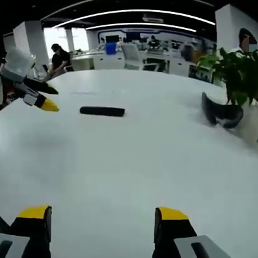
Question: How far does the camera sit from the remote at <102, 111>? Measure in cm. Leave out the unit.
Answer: 42.2

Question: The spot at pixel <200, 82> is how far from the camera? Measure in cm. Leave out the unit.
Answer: 87.3

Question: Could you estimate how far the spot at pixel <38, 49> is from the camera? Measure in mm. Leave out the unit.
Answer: 2619

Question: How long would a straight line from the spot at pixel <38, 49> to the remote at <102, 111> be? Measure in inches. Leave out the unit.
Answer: 152.1

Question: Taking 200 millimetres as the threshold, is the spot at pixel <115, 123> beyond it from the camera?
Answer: Yes.

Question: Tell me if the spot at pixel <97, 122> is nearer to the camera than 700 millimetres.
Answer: Yes.

